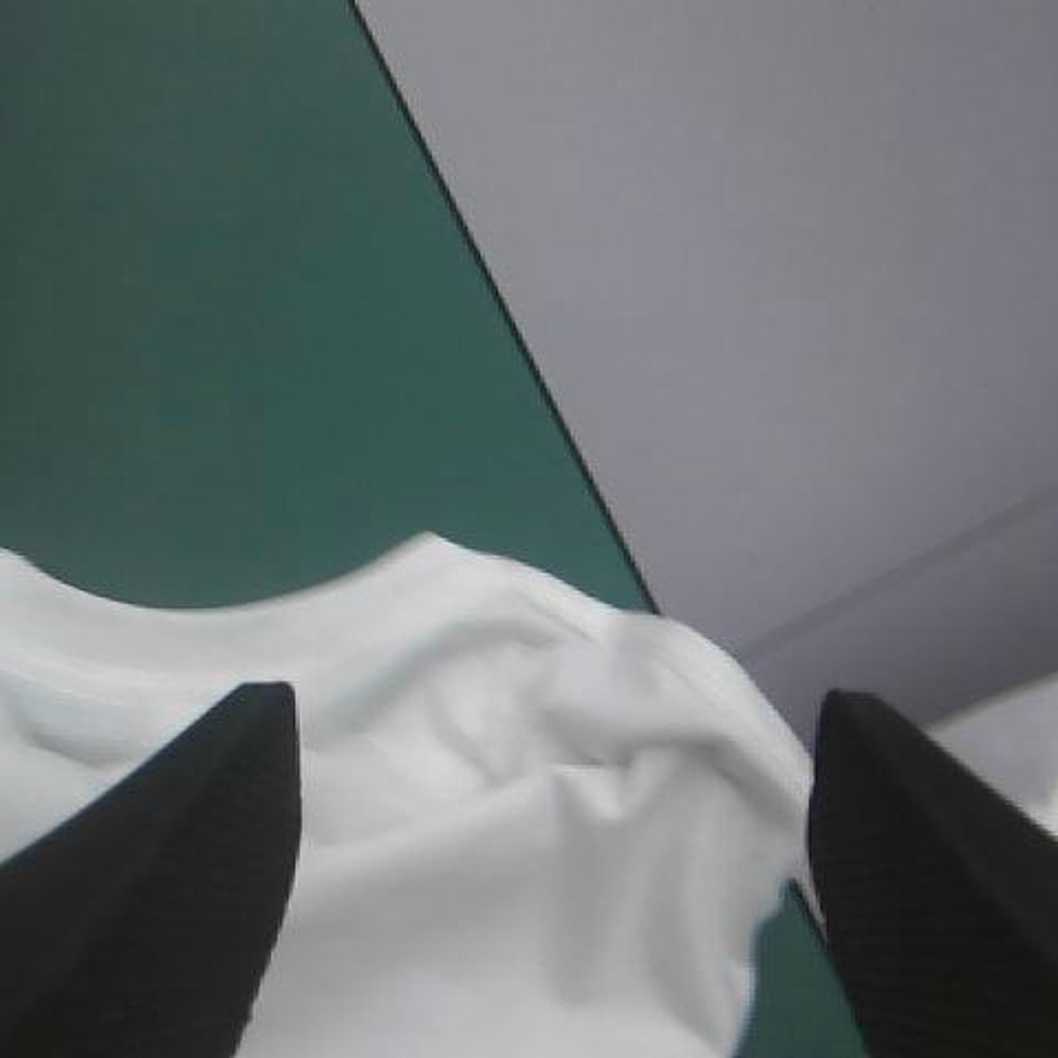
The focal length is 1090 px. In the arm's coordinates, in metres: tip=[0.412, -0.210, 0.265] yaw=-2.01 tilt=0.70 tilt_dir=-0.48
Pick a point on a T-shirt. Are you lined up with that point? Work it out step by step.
T-shirt: at (505, 884)
Going straight down, the gripper lands at: (517, 821)
Gap right in the picture: about -0.002 m
Gap up in the picture: about -0.016 m
Picture right, in the arm's axes = (cos(yaw), sin(yaw)) = (cos(-2.01), sin(-2.01)) = (-0.425, -0.905)
Picture up, in the arm's axes = (-sin(yaw), cos(yaw)) = (0.905, -0.425)
Move = gap right * picture right + gap up * picture up = -0.002 * (-0.425, -0.905) + (-0.016) * (0.905, -0.425) = (-0.014, 0.009) m
New position = tip + move = (0.412, -0.210) + (-0.014, 0.009) = (0.398, -0.201) m
Distance to move = sqrt((-0.014)^2 + 0.009^2) = 0.017 m
Lined up (within 0.02 m)? 0.017 < 0.02, so yes
